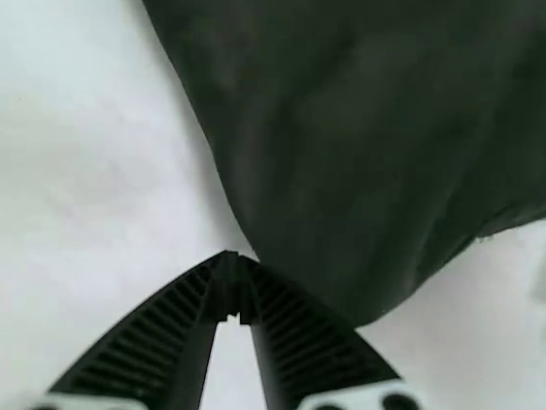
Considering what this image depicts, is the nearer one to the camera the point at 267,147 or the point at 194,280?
the point at 194,280

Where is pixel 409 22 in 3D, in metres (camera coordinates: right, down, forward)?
(0.049, -0.066, 0.161)

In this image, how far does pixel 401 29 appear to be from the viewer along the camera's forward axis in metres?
0.161

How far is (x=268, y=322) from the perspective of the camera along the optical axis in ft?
0.331

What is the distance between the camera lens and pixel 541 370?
201 millimetres

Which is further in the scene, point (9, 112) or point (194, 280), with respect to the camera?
point (9, 112)

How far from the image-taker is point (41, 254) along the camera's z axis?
0.180 metres

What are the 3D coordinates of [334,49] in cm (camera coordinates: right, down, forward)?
(2.3, -5.7, 16.2)

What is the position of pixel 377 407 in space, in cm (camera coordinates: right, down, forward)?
(1.8, 3.4, 7.5)

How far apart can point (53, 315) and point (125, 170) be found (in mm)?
72

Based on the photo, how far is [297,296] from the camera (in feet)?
0.359

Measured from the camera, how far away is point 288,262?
0.172 metres

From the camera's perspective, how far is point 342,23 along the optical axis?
0.160 metres

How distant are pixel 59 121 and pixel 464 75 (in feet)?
0.503

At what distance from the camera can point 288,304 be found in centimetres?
10.7

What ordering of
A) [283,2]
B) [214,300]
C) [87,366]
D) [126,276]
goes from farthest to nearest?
1. [126,276]
2. [283,2]
3. [214,300]
4. [87,366]

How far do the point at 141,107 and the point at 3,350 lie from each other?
0.408 feet

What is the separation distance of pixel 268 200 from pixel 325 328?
0.082 metres

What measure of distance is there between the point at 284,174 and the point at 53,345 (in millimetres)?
126

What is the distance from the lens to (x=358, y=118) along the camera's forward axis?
0.545 feet

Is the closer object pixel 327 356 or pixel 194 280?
pixel 327 356

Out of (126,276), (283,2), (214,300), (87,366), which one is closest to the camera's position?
(87,366)

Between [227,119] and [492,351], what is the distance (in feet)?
0.502
